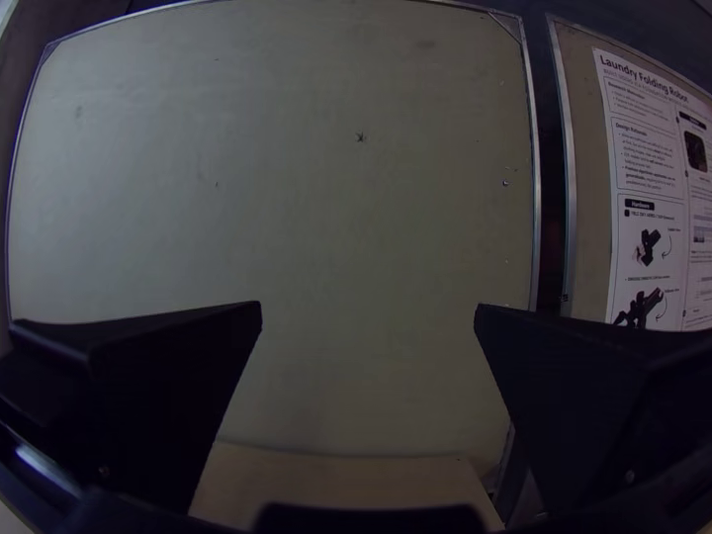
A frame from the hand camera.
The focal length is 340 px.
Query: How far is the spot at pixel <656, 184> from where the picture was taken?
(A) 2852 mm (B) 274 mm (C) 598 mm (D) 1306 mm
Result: C
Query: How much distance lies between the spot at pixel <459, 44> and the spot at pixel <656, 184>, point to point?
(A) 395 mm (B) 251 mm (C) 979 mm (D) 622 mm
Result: D
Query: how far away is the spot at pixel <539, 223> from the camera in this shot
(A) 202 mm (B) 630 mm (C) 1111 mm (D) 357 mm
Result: B
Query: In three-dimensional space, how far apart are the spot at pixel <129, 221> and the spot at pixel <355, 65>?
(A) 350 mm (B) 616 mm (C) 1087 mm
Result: B
